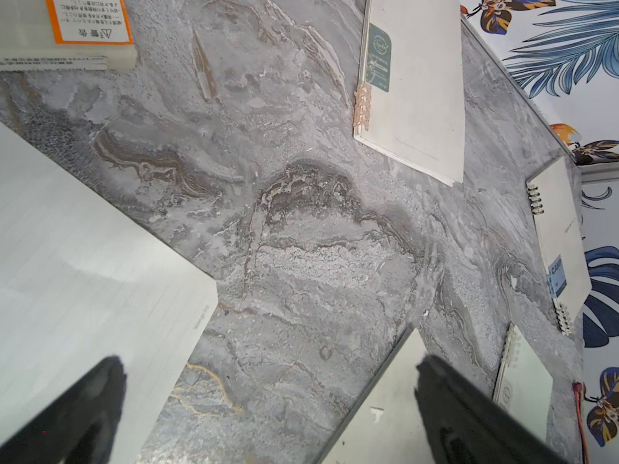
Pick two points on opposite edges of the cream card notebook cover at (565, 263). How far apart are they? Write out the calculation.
Physical size: about 25.9 cm
Edges: (544, 168), (577, 315)
Size in the image = sqrt((577 - 544)^2 + (315 - 168)^2) = 151 px
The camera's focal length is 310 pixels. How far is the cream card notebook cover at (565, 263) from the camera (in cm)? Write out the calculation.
Distance = focal length * physical size / size in the image = 310 * 25.9 / 151 = 53.2 cm
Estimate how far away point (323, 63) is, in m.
0.302
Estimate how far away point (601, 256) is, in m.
0.665
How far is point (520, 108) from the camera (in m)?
0.546
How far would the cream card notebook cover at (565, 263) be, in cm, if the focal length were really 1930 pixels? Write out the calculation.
Distance = focal length * physical size / size in the image = 1930 * 25.9 / 151 = 331.0 cm
